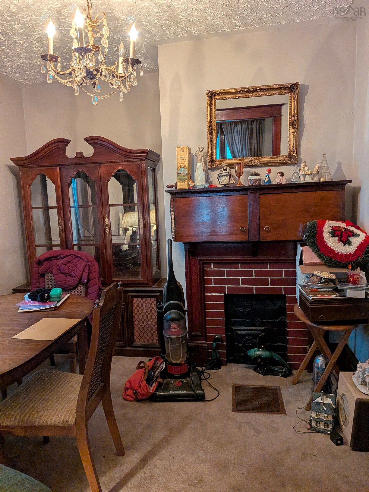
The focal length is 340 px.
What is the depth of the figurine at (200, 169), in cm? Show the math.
Edges: (200, 145), (201, 187)
True span: about 31.6 cm
Span in the image = sqrt((201 - 200)^2 + (187 - 145)^2) = 42 px
Distance = focal length * true span / span in the image = 340 * 31.6 / 42 = 255.8 cm
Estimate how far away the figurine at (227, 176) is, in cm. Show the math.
Edges: (224, 164), (224, 185)
True span: about 15.5 cm
Span in the image = 185 - 164 = 21 px
Distance = focal length * true span / span in the image = 340 * 15.5 / 21 = 251.0 cm
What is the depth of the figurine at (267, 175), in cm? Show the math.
Edges: (267, 168), (268, 184)
True span: about 11.5 cm
Span in the image = sqrt((268 - 267)^2 + (184 - 168)^2) = 16 px
Distance = focal length * true span / span in the image = 340 * 11.5 / 16 = 244.4 cm
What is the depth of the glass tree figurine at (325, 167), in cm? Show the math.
Edges: (323, 153), (331, 180)
True span: about 19.7 cm
Span in the image = sqrt((331 - 323)^2 + (180 - 153)^2) = 28 px
Distance = focal length * true span / span in the image = 340 * 19.7 / 28 = 239.2 cm
